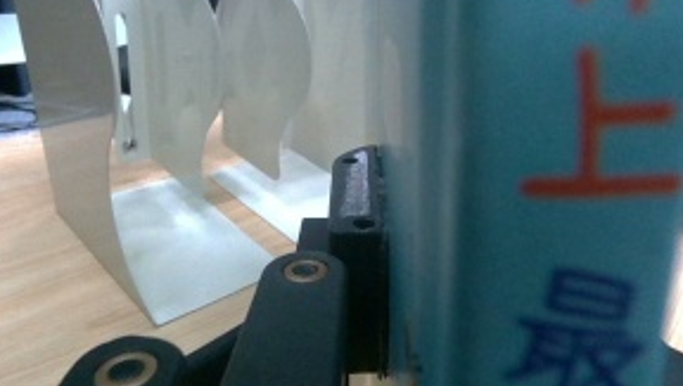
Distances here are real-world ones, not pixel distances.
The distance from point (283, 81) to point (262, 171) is 3.0 inches.
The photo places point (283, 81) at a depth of 13.3 inches.
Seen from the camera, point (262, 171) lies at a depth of 15.2 inches.
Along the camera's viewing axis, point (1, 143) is 16.5 inches out.
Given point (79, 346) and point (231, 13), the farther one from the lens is point (231, 13).
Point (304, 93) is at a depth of 12.8 inches.
